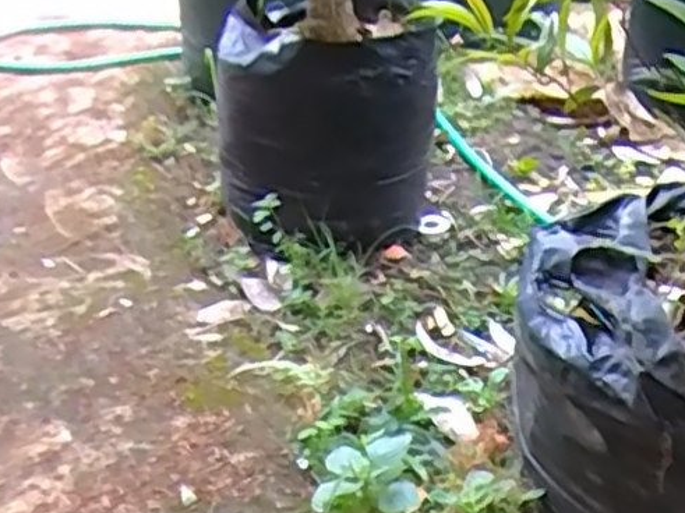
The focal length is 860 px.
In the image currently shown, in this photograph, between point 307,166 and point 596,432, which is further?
point 307,166

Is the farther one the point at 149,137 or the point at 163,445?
the point at 149,137

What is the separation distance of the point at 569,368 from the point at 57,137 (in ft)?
4.511

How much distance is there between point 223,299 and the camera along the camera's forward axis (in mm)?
1166

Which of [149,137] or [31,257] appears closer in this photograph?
[31,257]

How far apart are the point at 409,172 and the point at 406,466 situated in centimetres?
55.8

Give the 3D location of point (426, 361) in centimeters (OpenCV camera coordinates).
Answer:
(9.8, 12.3, 100.9)

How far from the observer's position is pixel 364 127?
1.209 m

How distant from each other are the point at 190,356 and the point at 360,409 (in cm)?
22.9

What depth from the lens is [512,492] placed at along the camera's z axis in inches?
31.95

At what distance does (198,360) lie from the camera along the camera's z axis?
40.63 inches

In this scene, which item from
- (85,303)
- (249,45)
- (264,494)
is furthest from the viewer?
(249,45)

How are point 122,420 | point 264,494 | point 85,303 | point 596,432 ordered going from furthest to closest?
point 85,303
point 122,420
point 264,494
point 596,432

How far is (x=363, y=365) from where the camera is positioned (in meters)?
1.004

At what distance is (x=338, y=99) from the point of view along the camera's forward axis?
115.6cm

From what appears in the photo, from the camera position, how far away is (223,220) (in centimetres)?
137.6

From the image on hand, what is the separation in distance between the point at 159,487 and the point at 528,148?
105.5 centimetres

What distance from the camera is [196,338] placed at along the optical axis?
1059 mm

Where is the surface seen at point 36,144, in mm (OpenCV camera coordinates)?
(-636, -234, 1801)

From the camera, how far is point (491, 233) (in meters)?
1.360

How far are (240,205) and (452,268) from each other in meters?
0.327

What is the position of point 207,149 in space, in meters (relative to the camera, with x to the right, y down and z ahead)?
(-0.256, -0.202, 1.633)

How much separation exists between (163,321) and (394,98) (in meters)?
0.441
